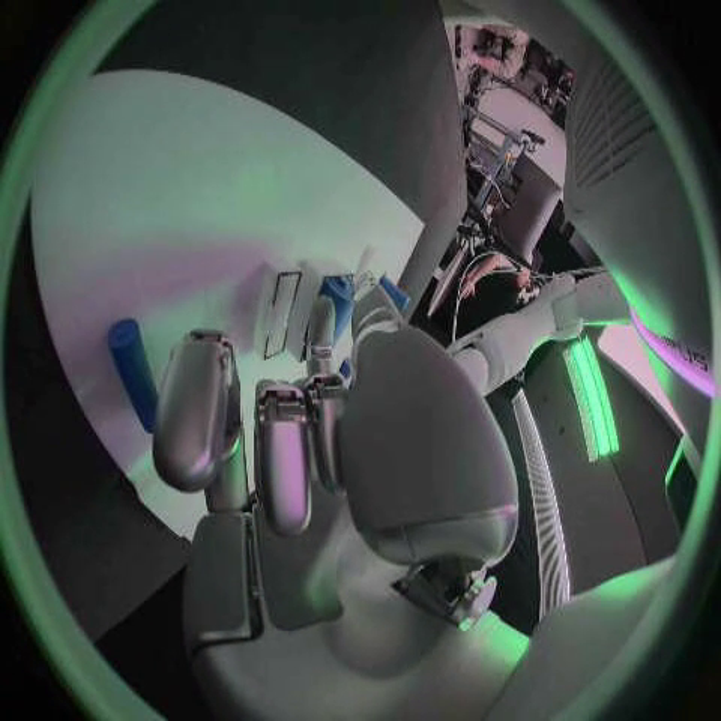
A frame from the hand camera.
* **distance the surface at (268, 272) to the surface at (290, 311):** 2.7 centimetres.
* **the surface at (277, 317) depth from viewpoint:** 12.2 centimetres.
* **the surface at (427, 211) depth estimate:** 27.0 centimetres.
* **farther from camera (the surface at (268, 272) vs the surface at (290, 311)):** The surface at (290, 311).
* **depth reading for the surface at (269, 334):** 12.6 centimetres.
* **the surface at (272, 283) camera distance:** 10.8 centimetres.
